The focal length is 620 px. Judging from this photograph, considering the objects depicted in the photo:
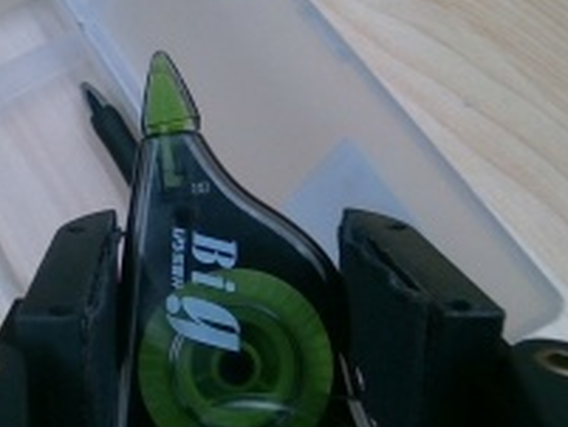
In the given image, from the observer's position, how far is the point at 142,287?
0.085 m

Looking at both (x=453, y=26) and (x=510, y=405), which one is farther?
(x=453, y=26)

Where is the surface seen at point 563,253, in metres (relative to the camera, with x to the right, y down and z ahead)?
(0.093, 0.013, 0.227)

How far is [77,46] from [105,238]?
17.6 centimetres

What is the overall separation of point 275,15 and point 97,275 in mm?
197

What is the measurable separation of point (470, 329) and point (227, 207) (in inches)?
1.37

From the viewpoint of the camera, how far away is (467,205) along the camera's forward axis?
230 mm

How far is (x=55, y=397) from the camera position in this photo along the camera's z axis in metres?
0.067

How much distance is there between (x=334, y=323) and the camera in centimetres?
9.0

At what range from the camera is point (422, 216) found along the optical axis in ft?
0.742

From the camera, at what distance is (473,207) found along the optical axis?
0.753 ft

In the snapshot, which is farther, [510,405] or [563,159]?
[563,159]

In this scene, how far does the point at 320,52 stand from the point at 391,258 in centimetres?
17.7

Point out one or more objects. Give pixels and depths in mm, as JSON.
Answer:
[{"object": "pen", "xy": [108, 131], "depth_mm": 219}, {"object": "case", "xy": [258, 21], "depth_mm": 251}]

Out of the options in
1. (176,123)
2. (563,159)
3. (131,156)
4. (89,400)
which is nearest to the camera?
(89,400)

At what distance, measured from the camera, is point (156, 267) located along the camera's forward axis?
3.34 inches

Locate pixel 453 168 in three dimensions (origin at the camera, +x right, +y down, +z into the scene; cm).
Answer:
(5.9, -1.6, 23.4)

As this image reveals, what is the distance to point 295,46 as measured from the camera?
0.248m
